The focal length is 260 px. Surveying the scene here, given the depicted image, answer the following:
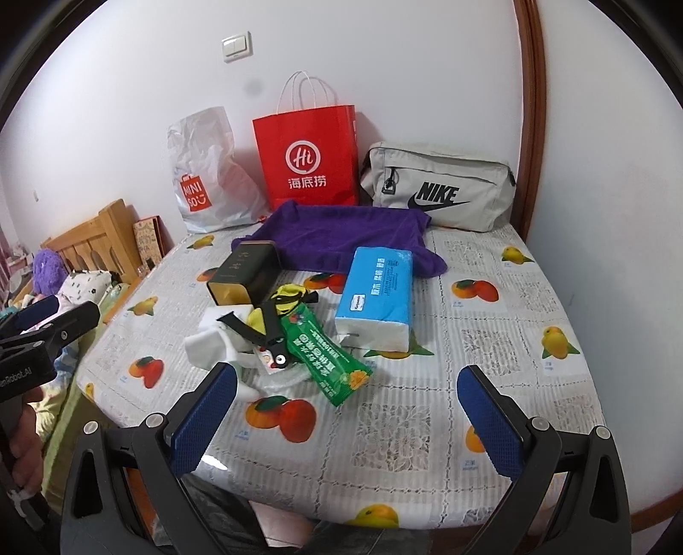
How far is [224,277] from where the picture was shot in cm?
37.3

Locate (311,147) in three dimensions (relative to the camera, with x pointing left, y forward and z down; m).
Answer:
(0.082, 0.543, -0.330)

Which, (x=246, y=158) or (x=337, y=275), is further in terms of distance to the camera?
(x=246, y=158)

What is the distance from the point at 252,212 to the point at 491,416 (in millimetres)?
679

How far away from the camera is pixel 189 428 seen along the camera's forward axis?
6.5 cm

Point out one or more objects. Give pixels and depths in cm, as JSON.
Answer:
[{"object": "blue tissue pack", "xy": [377, 295], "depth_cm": 32.0}, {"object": "purple towel", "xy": [345, 233], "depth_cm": 56.0}, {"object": "dark tin box", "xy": [243, 273], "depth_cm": 37.4}, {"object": "green packet", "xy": [328, 354], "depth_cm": 28.0}, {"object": "white cloth", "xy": [213, 342], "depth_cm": 27.8}]

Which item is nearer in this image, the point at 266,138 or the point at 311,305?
the point at 311,305

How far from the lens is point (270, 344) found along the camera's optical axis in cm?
29.8

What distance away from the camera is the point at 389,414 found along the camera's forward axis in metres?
0.26

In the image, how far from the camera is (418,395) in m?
0.27

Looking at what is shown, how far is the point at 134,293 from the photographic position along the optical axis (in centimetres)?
46.4

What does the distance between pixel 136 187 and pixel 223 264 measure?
2.649 feet

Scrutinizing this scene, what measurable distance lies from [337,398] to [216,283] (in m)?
0.25

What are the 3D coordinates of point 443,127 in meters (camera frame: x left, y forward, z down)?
(-0.257, 0.573, -0.436)

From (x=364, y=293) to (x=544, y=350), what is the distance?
272 millimetres

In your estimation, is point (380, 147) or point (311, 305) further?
point (380, 147)

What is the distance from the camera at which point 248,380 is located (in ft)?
0.99

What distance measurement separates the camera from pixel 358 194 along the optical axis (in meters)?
0.64
